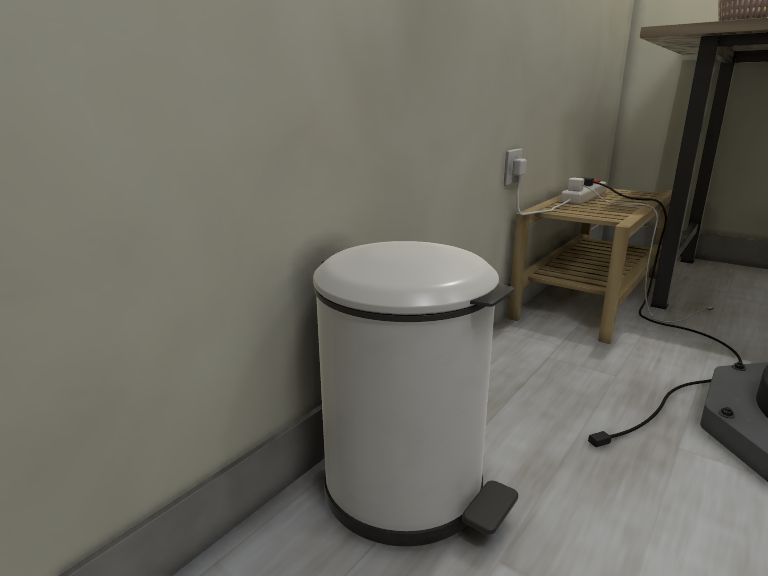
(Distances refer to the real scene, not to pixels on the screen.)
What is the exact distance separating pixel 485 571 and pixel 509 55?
1033 millimetres

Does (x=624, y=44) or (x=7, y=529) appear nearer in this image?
(x=7, y=529)

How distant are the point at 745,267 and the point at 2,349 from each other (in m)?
2.187

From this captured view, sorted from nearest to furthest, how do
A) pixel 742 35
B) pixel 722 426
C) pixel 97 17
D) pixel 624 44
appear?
pixel 97 17 → pixel 722 426 → pixel 742 35 → pixel 624 44

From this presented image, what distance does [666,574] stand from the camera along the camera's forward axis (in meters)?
0.667

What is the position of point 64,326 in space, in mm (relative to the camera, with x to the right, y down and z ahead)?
(-315, 38, 508)

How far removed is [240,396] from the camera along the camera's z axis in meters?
0.714

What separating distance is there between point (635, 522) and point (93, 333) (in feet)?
2.490

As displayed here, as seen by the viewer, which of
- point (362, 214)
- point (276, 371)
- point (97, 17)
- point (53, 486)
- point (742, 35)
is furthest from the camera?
point (742, 35)

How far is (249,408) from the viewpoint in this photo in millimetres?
733

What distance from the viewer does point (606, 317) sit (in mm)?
1280

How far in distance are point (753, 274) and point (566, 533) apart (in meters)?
1.543

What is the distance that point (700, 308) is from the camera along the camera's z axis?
4.968 feet

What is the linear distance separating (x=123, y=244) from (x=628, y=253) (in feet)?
4.991

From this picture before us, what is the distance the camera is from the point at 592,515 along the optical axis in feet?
2.501

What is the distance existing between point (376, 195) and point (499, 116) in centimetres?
48.3

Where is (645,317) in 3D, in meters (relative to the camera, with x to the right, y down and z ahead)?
(0.730, 0.082, 1.439)

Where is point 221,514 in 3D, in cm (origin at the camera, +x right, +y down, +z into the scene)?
(-22.6, 31.5, 71.7)

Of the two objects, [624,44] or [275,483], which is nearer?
[275,483]

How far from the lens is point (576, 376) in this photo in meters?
1.145

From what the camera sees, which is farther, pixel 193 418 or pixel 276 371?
pixel 276 371

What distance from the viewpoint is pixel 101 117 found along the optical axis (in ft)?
1.629

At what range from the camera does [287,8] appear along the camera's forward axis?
64.7 cm
